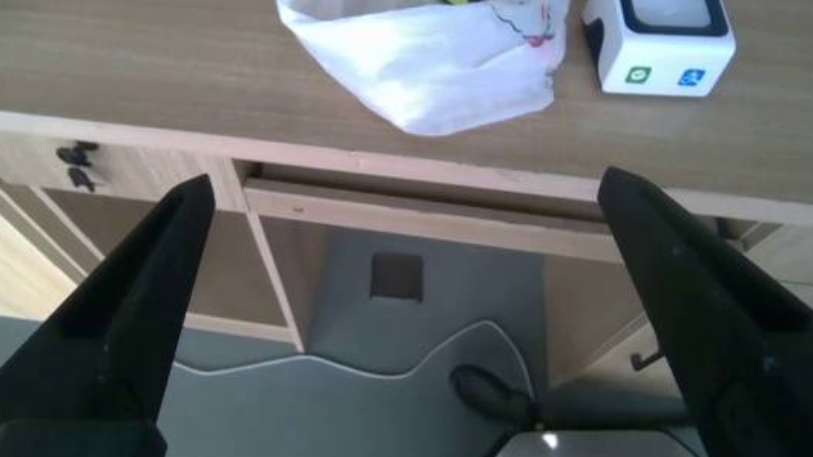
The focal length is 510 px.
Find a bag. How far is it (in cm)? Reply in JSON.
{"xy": [434, 55], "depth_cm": 37.6}
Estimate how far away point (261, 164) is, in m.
0.539
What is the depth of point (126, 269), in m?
0.095
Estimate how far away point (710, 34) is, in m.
0.415
